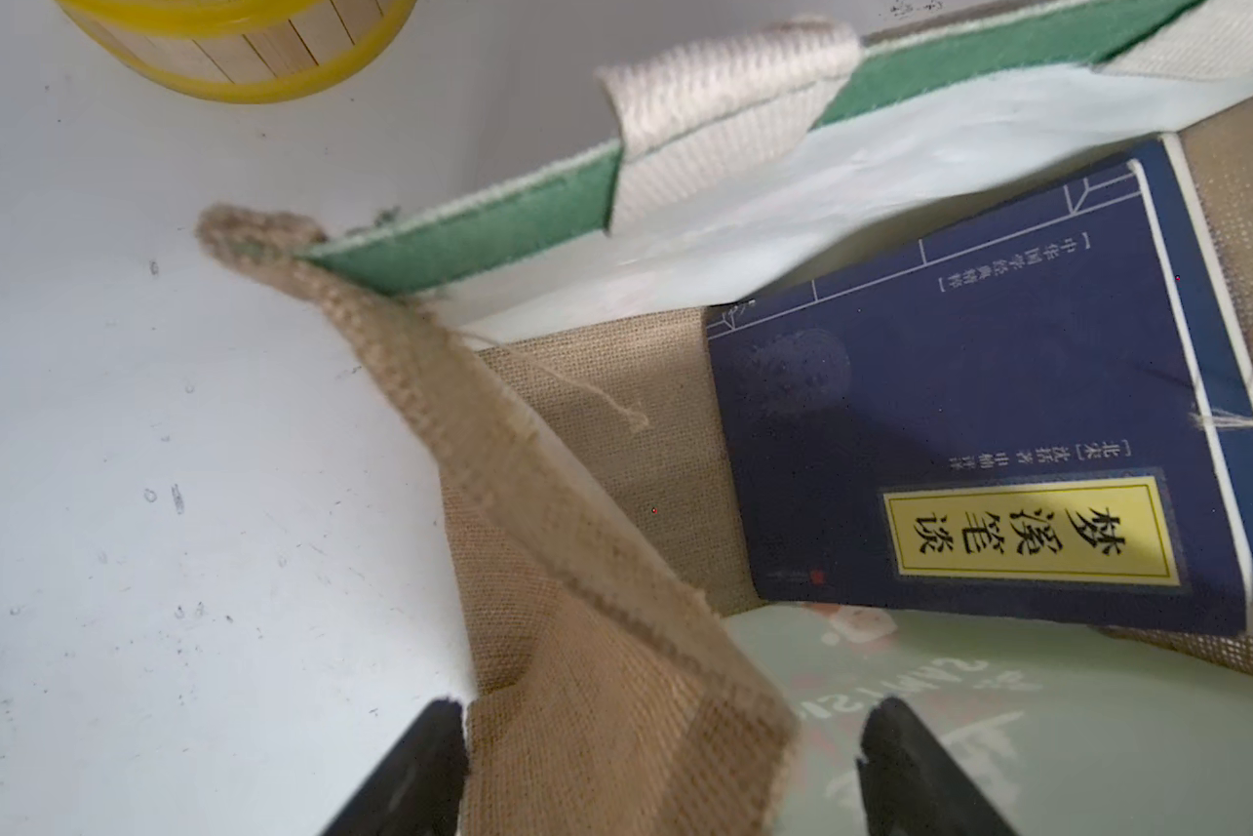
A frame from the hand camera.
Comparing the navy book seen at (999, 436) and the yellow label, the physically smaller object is the yellow label.
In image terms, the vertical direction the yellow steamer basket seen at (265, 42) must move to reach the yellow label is down.
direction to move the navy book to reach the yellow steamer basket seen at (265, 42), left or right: left
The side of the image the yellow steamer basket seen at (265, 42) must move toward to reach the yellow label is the right.
